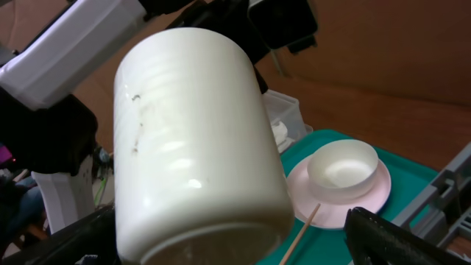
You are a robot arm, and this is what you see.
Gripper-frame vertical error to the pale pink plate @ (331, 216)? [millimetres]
down by 226 mm
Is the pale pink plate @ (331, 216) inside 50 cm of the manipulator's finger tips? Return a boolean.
true
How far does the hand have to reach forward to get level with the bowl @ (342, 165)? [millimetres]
~334 mm
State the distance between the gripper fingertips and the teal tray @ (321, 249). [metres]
~0.343 m
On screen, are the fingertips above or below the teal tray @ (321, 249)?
above
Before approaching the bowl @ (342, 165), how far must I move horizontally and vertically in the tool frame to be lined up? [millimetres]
right by 216 mm, down by 189 mm
